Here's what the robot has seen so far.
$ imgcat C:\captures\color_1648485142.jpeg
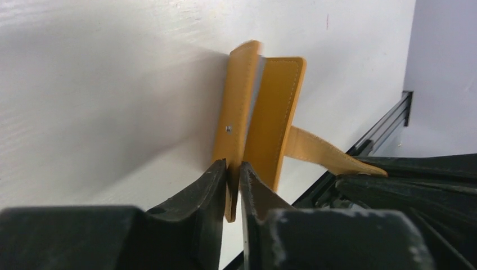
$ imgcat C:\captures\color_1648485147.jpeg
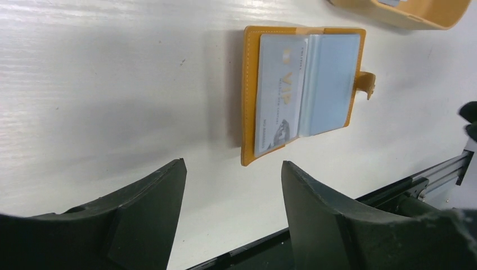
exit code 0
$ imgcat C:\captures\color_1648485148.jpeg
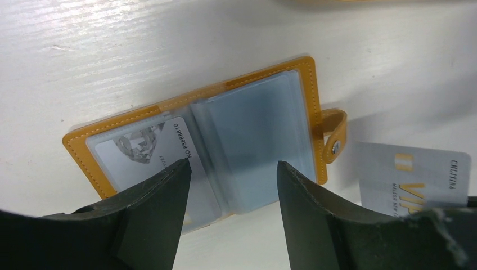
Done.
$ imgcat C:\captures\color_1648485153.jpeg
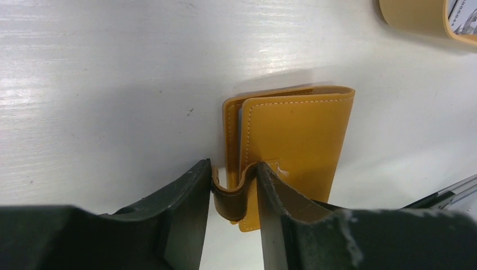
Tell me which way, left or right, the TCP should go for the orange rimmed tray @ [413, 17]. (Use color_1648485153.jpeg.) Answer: right
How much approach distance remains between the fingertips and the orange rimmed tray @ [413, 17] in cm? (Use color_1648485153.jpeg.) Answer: 5.8 centimetres
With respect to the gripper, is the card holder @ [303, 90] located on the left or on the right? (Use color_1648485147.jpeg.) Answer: right
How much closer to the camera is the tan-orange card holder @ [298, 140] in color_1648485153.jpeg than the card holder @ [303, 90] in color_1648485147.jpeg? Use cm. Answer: 6.9 centimetres
